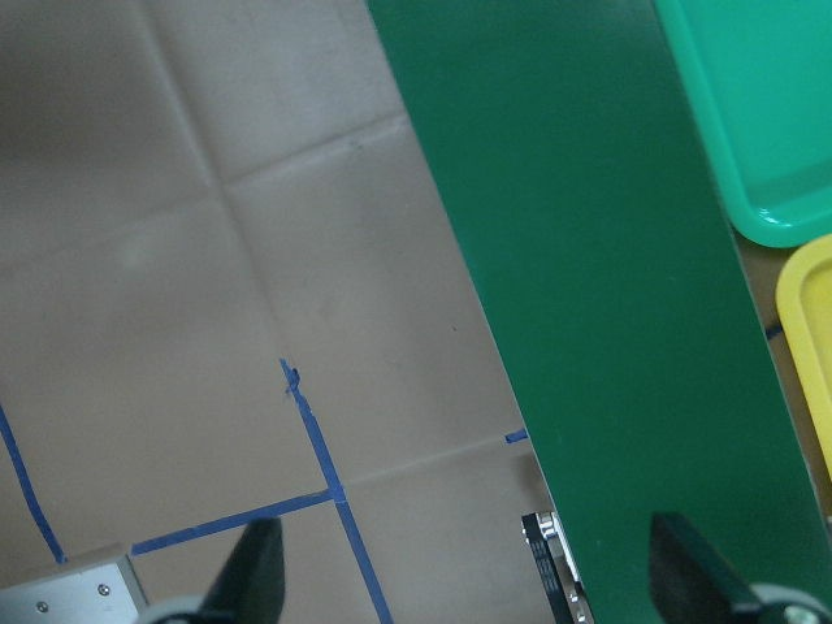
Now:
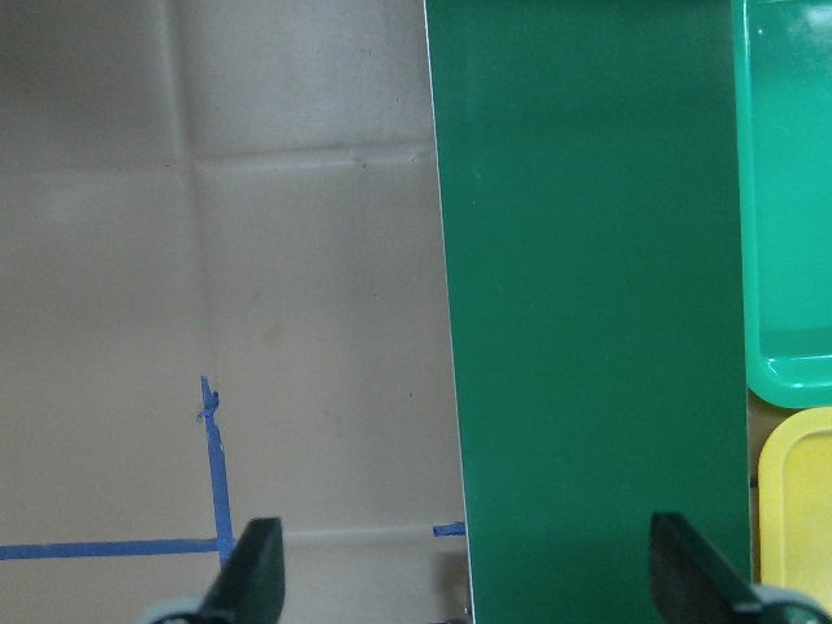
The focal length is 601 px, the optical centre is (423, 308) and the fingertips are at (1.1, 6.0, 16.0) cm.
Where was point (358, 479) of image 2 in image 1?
[429, 411]
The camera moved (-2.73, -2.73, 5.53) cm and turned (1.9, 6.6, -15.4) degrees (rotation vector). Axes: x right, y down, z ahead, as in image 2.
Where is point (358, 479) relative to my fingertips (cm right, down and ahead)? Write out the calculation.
In image 1: (429, 411)
Lens distortion: small
Without the rotation = (429, 411) rotated by (-1.9, -6.6, 15.4) degrees = (329, 421)
Parallax in y = 421 - 479 = -58 px
Pixels from centre = 421 - 308 = 113 px
Depth = (focal length * move down - pixels from centre * move ahead) / parallax = (601 * (-2.73) - 113 * 5.53) / (-58) = (-1640.73 - 624.89) / (-58) = -2265.62 / (-58) = 39.1 cm
Right of the camera = (x - centre x) * depth / focal length = (358 - 423) * 39.1 / 601 = -4.2 cm
Down from the camera = (y - centre y) * depth / focal length = (479 - 308) * 39.1 / 601 = 11.1 cm
Offset = (right, down, depth) - fingertips = (-4.2, 11.1, 39.1) - (1.1, 6.0, 16.0) = (-5.3, 5.1, 23.1) cm
Is that point where the fingertips would close? no
